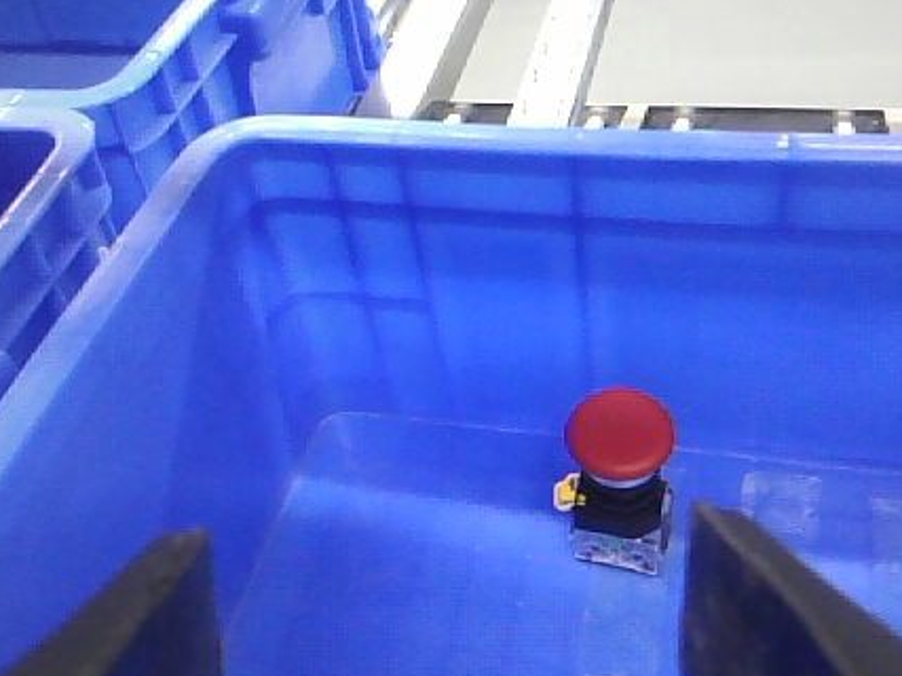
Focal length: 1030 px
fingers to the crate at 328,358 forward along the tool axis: 12.5 in
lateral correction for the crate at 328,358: left
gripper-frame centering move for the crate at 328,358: 1.8 in left, then 4.2 in down
